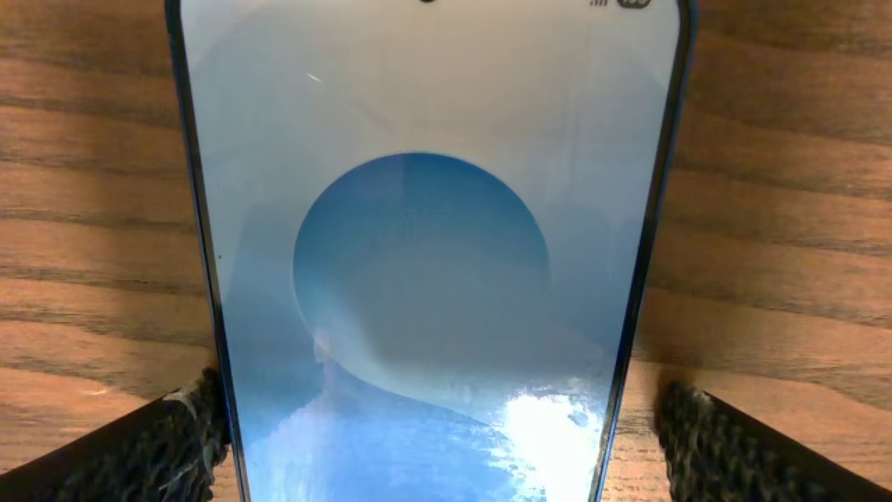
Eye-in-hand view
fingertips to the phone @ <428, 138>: 0.057 m.
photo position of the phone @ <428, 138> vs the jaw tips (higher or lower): Higher.
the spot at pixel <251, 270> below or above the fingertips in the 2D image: Above.
